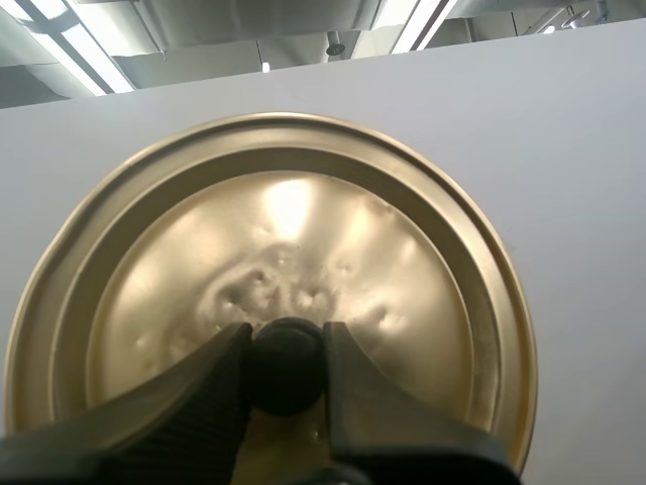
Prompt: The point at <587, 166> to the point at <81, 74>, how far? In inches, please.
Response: 61.7 in

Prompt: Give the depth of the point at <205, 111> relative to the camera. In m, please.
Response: 0.419 m

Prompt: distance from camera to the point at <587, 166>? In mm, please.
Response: 460 mm

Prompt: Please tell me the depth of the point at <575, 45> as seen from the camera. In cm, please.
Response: 48.4 cm

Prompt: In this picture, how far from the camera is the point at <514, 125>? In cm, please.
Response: 46.1 cm

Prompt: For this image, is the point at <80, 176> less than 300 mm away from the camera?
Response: no

